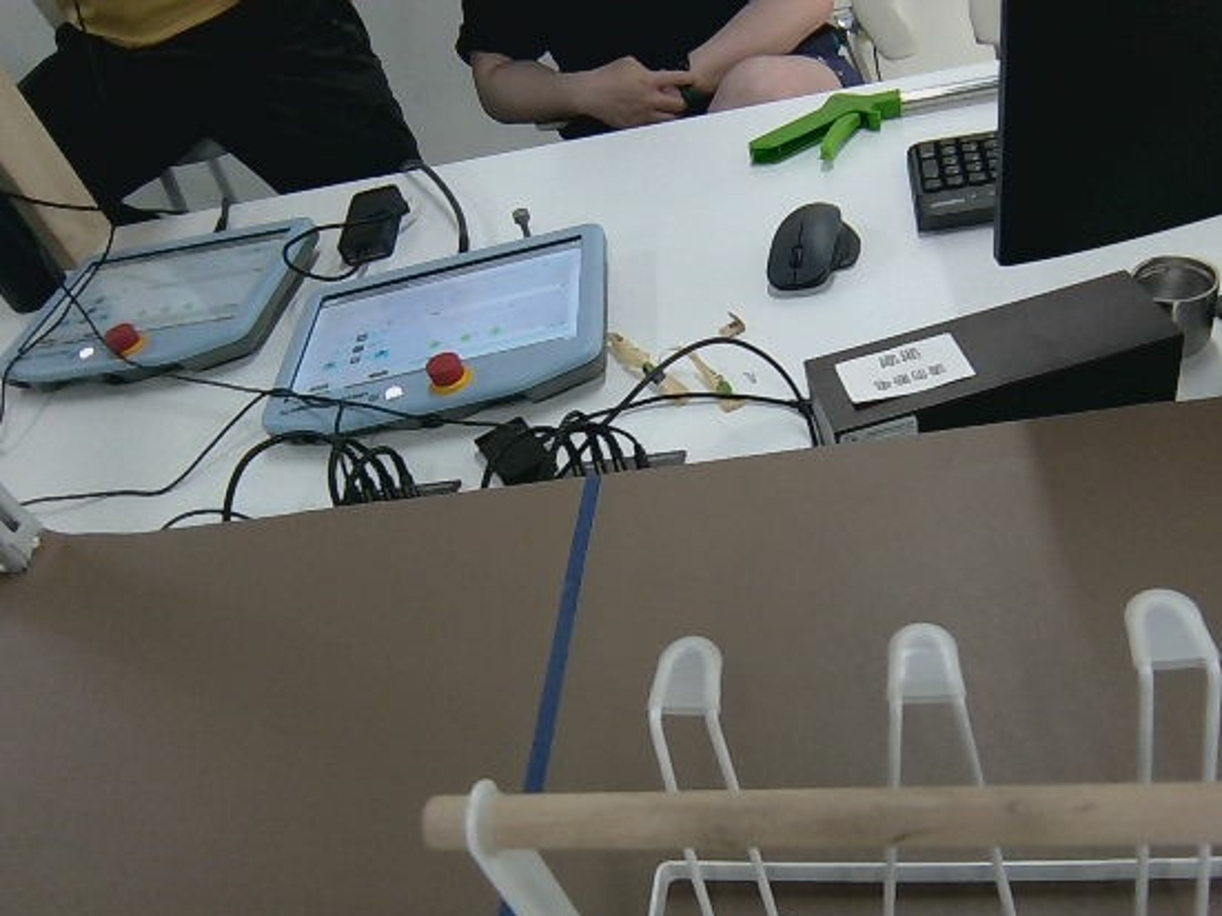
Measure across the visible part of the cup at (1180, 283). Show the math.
Actual span ≈ 6.3 cm
Opposite edges: (1163, 255), (1210, 330)
Span in the image = sqrt((1210 - 1163)^2 + (330 - 255)^2) = 89 px
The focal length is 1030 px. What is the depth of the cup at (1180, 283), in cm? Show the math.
Depth = focal length * actual span / span in the image = 1030 * 6.3 / 89 = 72.9 cm
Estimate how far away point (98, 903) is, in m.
0.47
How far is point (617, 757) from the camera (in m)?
0.47
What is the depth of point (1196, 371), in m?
0.70
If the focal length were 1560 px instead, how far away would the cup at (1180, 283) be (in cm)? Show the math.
Depth = focal length * actual span / span in the image = 1560 * 6.3 / 89 = 110.4 cm
